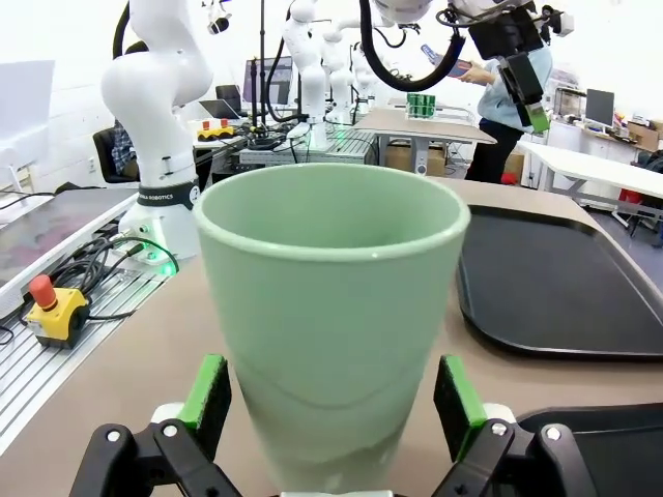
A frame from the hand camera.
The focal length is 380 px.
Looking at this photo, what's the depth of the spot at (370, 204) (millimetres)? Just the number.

156

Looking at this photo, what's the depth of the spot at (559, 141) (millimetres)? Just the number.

3295

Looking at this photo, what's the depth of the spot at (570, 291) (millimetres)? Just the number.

354

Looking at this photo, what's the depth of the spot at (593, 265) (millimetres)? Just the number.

409

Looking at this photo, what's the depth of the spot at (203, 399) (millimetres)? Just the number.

102

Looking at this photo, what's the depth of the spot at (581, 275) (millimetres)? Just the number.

384

